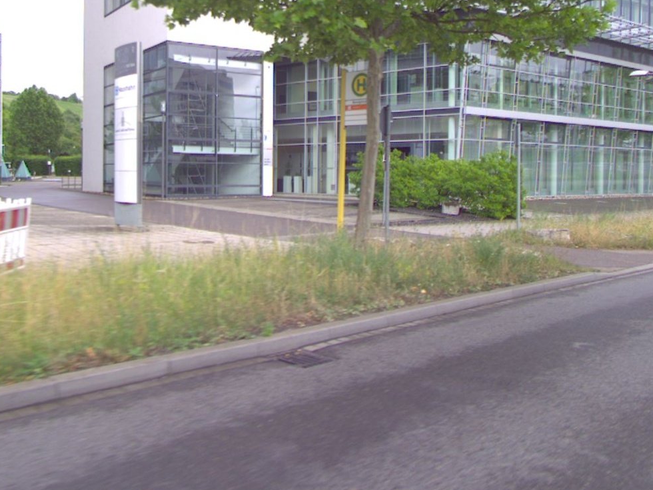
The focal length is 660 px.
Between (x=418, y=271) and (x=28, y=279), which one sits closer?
(x=28, y=279)

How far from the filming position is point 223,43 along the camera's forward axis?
3321 centimetres

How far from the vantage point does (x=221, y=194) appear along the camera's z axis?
33856 millimetres

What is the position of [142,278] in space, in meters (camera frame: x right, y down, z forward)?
(-1.86, 0.33, 6.55)

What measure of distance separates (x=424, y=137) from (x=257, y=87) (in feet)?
30.3

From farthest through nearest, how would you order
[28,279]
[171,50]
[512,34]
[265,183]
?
[265,183] → [171,50] → [512,34] → [28,279]

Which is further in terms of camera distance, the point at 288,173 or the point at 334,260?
the point at 288,173

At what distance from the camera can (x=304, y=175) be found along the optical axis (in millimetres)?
38214

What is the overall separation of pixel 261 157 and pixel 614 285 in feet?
84.5

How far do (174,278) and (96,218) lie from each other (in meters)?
13.1

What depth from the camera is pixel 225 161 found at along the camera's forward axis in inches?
1335

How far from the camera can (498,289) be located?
953 centimetres

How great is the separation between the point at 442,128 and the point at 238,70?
10886 millimetres

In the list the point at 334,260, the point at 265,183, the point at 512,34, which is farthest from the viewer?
the point at 265,183

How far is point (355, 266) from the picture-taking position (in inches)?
334

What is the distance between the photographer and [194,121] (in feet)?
108

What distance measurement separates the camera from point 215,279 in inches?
288

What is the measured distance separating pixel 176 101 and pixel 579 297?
1157 inches

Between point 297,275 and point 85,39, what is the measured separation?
39.1 m

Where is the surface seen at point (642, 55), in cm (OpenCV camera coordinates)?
(1876, -1118, 4307)

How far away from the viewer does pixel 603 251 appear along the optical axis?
16179 mm

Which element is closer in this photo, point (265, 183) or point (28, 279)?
point (28, 279)

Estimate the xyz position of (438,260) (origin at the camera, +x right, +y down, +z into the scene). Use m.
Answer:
(1.48, 0.18, 9.49)
